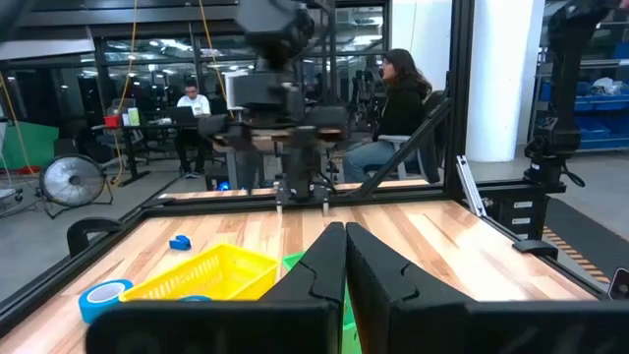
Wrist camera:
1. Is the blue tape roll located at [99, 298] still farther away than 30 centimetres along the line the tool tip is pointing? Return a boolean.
false
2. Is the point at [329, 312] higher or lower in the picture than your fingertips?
lower
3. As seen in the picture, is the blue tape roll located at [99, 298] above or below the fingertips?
below
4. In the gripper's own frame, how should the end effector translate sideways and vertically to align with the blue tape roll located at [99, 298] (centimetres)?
left by 28.6 centimetres, down by 22.1 centimetres
